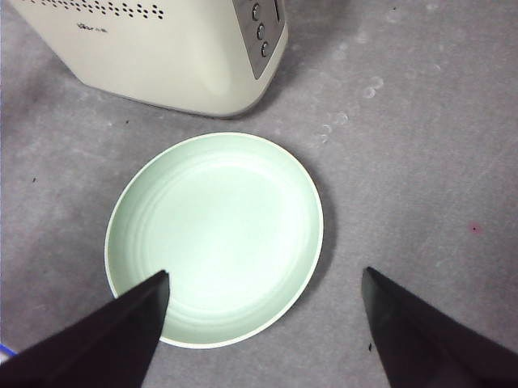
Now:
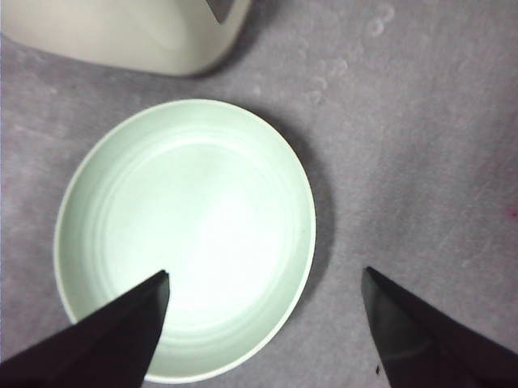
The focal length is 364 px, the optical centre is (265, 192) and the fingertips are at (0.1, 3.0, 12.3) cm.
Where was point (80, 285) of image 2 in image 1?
[123, 272]
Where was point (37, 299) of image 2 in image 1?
[76, 289]
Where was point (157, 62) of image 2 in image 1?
[202, 104]
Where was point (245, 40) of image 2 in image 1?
[269, 95]
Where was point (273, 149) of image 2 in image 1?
[291, 171]
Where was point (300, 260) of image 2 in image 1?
[309, 257]
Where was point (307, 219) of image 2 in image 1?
[316, 226]
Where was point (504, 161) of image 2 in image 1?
[466, 190]
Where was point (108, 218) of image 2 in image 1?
[150, 222]
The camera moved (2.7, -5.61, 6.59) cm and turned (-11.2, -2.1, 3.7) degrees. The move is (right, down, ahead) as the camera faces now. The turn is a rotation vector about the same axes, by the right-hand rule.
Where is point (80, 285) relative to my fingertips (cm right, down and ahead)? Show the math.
Match in image 1: (123, 272)
Lens distortion: small
With the camera's turn undone = (123, 272) rotated by (11.2, 2.1, -3.7) degrees = (144, 207)
Parallax in y = 207 - 285 = -78 px
Pixels from centre = 207 - 192 = 15 px
Depth = (focal length × move down - pixels from centre × move ahead) / parallax = (364 × (-5.61) - 15 × 6.59) / (-78) = (-2042.04 - 98.85) / (-78) = -2140.89 / (-78) = 27.4 cm
Right of the camera = (x - centre x) × depth / focal length = (80 - 265) × 27.4 / 364 = -13.9 cm
Down from the camera = (y - centre y) × depth / focal length = (285 - 192) × 27.4 / 364 = 7.0 cm
From the fingertips = (right, down, depth) - fingertips = (-13.9, 7.0, 27.4) - (0.1, 3.0, 12.3) = (-14.0, 4.0, 15.1) cm
Between the fingers? no
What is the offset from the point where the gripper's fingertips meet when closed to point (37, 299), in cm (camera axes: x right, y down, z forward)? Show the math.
Match in image 1: (76, 289)
Lens distortion: small
With the camera's turn undone = (76, 289) rotated by (11.2, 2.1, -3.7) degrees = (103, 226)
Parallax in y = 226 - 299 = -73 px
Pixels from centre = 226 - 192 = 34 px
Depth = (focal length × move down - pixels from centre × move ahead) / parallax = (364 × (-5.61) - 34 × 6.59) / (-73) = (-2042.04 - 224.06) / (-73) = -2266.1 / (-73) = 31.0 cm
Right of the camera ≈ -19.3 cm
Down from the camera ≈ 9.0 cm
From the fingertips = (right, down, depth) - fingertips = (-19.3, 9.0, 31.0) - (0.1, 3.0, 12.3) = (-19.4, 6.0, 18.7) cm
Between the fingers? no
